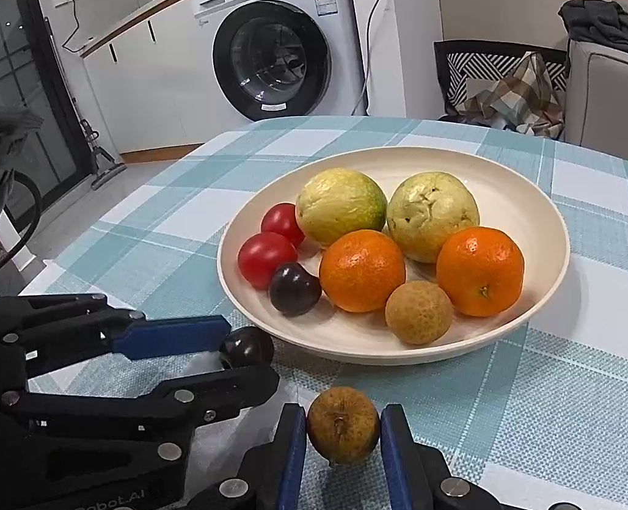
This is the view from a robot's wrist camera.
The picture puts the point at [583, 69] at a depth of 600 mm.
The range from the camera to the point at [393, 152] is 279 mm.
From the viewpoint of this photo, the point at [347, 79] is 1113 mm away.
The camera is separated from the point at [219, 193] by 344 mm.
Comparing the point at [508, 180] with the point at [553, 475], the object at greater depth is the point at [508, 180].
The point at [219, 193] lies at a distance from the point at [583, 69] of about 809 mm.
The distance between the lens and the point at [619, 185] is 247 mm.
